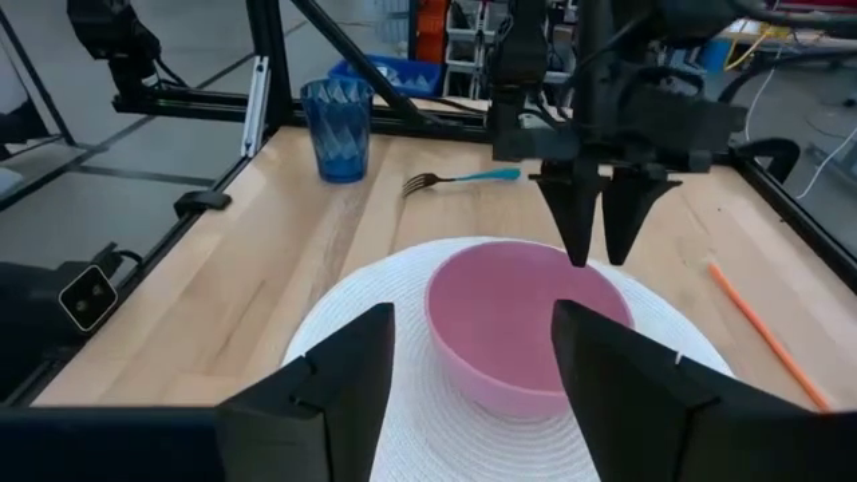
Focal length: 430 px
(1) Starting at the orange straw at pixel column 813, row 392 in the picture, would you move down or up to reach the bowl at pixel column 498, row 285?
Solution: Up
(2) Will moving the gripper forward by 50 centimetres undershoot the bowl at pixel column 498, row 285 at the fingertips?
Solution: Nope
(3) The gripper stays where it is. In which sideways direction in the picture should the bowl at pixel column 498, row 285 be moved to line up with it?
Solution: Left
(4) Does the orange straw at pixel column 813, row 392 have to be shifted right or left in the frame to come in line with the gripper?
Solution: Left
